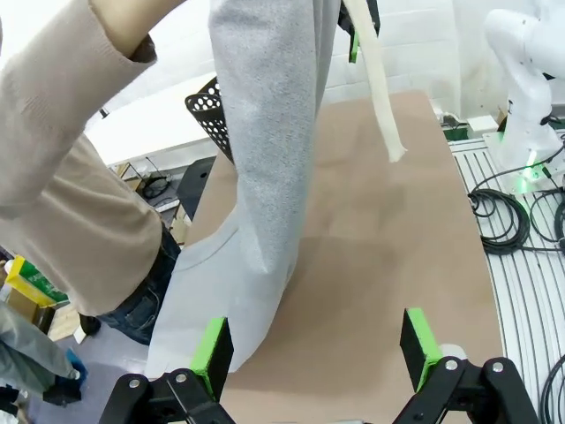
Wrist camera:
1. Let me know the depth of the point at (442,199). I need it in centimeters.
53.4 cm, roughly.
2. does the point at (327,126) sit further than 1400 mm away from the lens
no
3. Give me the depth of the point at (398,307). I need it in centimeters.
Close to 44.2 cm.
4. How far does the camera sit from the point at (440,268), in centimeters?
Roughly 45.6 cm.
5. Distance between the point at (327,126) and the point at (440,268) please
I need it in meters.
Straight line: 0.472 m.
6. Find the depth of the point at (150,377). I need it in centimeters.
Around 48.6 cm.
